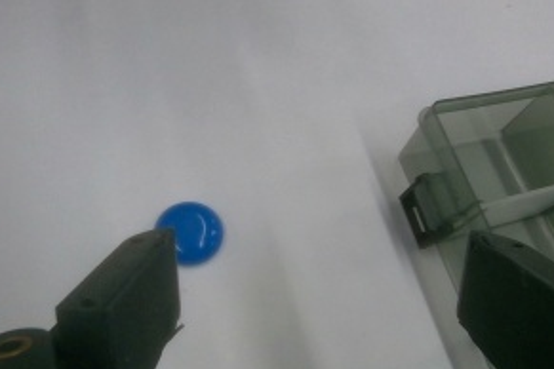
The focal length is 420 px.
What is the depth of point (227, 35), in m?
0.224
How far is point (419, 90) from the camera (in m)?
0.230
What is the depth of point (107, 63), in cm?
20.6
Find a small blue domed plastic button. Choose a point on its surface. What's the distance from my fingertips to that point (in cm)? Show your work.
Where the fingertips would meet: at (313, 248), depth ≈ 11.2 cm
Small blue domed plastic button: at (197, 223), depth ≈ 17.8 cm
Ahead = object depth - fingertip depth = 17.8 - 11.2 = 6.6 cm
Right of the fingertips ≈ -4.5 cm
Down from the fingertips ≈ -0.7 cm
Straight-line distance = √(ahead² + right² + down²) = √(6.6² + (-4.5)² + (-0.7)²) = 8.0 cm
